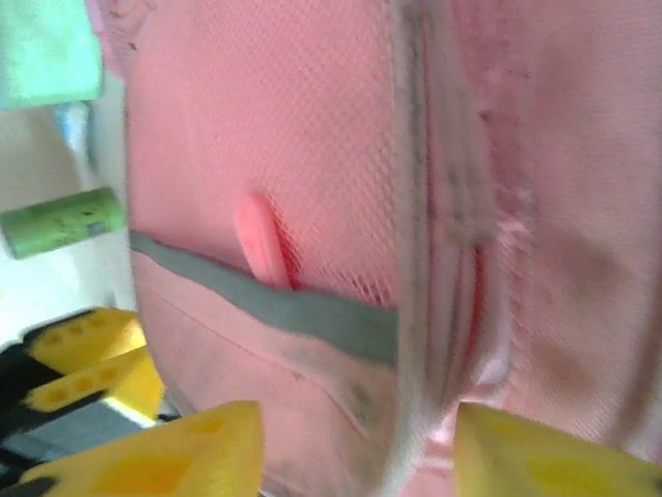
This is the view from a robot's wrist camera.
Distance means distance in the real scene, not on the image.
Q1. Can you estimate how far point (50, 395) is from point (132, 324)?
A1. I get 5 cm.

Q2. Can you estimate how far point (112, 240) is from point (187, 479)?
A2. I get 61 cm.

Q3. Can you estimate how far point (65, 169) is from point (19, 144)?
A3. I get 6 cm.

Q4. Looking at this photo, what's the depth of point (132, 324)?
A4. Close to 28 cm.

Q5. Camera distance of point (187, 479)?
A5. I'd say 7 cm.

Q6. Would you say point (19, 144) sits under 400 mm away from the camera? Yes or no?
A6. no

